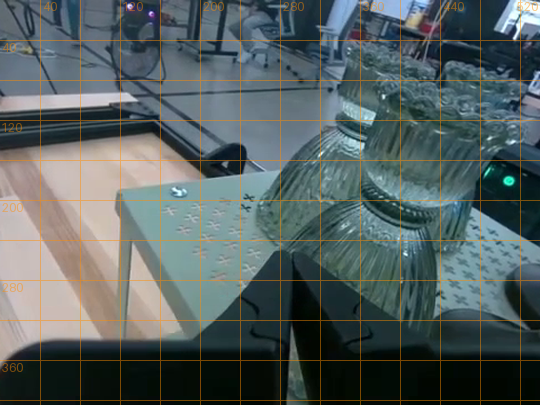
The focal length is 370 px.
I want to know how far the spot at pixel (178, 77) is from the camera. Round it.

12 ft.

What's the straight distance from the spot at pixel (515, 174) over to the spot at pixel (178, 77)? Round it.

10 ft.

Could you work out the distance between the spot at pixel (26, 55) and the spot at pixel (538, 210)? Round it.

13 ft.

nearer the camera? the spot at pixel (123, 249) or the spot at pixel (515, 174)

The spot at pixel (123, 249).

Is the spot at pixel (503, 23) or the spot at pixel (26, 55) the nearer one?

The spot at pixel (503, 23).

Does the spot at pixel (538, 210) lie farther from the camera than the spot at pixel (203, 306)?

Yes.

